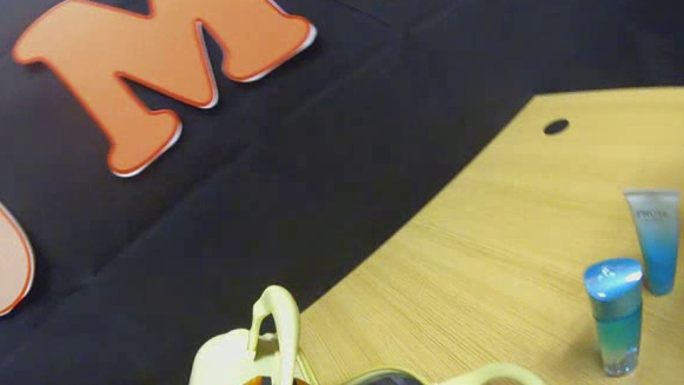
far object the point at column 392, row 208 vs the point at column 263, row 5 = point at column 392, row 208
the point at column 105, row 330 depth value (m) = 0.524
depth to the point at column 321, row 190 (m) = 0.625
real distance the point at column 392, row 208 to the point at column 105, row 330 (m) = 0.574
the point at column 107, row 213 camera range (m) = 0.510
